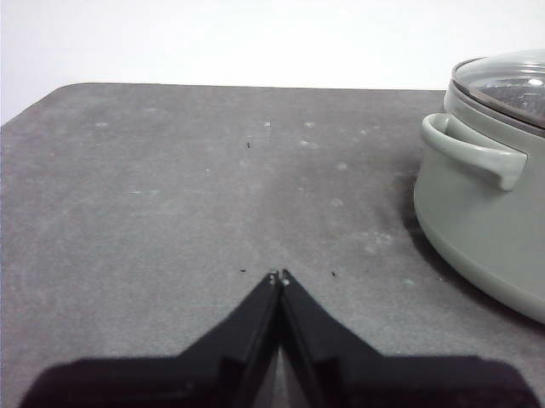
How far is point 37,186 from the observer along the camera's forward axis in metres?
0.406

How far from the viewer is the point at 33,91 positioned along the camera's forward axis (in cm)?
72.7

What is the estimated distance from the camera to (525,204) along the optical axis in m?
0.231

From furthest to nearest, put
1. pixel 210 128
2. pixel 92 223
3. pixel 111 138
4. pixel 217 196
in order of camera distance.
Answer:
pixel 210 128
pixel 111 138
pixel 217 196
pixel 92 223

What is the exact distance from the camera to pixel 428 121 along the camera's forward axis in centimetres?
26.4

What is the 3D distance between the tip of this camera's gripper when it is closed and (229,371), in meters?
0.072

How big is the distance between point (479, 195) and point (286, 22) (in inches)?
22.54

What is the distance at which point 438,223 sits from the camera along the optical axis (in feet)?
0.988

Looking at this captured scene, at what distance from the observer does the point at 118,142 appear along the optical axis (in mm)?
506

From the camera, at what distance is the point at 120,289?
0.288 meters

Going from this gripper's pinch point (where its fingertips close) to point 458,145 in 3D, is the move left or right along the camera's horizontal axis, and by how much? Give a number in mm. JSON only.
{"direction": "right", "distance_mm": 109}

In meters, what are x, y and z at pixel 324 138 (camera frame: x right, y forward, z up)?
(0.065, 0.546, 0.093)

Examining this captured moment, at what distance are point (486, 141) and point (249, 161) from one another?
287 millimetres

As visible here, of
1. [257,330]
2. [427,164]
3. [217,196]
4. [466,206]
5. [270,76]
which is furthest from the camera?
[270,76]

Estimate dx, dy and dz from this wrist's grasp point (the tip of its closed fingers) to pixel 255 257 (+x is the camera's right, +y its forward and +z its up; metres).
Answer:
(-0.019, 0.191, -0.018)

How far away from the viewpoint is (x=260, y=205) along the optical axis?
393 millimetres

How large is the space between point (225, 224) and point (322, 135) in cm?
25.2

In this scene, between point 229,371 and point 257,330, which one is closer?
point 229,371

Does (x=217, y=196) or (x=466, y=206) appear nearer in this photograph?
(x=466, y=206)

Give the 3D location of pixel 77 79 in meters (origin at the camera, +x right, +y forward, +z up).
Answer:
(-0.378, 0.728, 0.235)

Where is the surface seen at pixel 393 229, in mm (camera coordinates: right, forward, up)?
(109, 367, -23)

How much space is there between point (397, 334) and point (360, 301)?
35 millimetres

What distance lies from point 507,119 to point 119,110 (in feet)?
1.796

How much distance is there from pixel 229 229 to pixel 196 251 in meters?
0.042

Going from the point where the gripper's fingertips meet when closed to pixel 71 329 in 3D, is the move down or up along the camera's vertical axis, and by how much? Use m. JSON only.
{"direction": "down", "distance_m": 0.056}

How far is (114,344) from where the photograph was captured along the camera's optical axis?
24.8 centimetres
